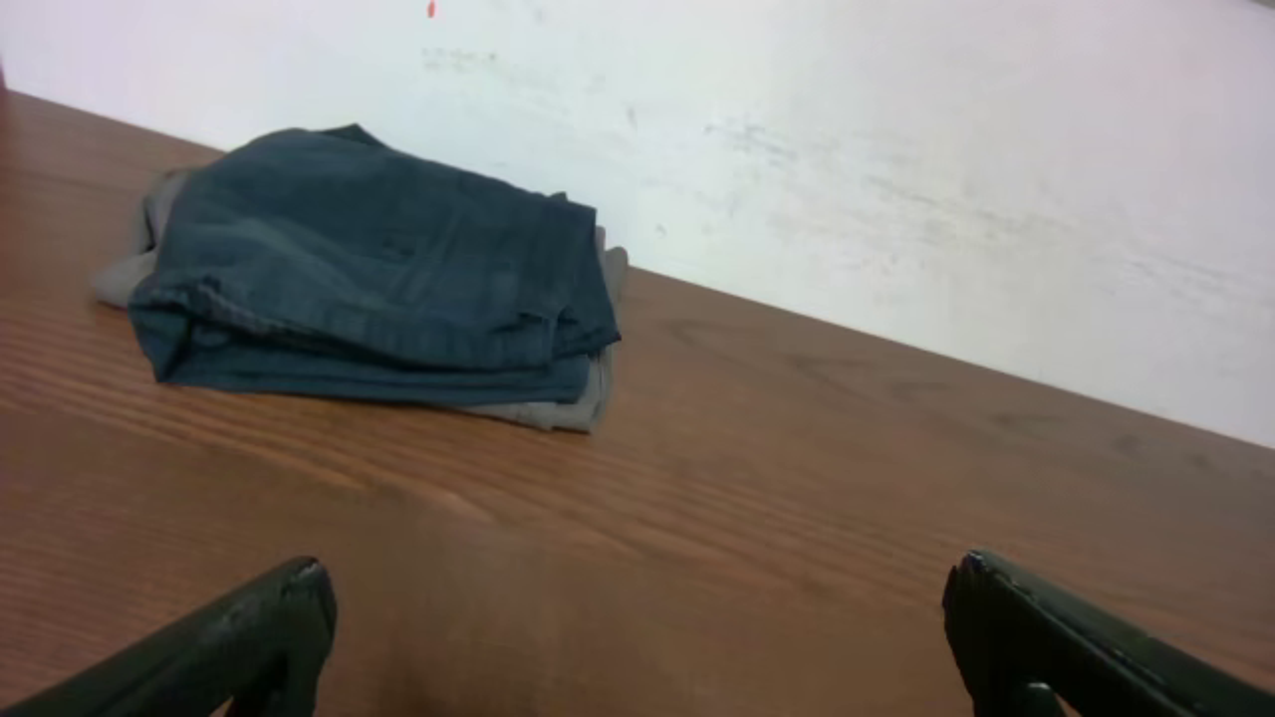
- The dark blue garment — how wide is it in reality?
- Approximately 257mm
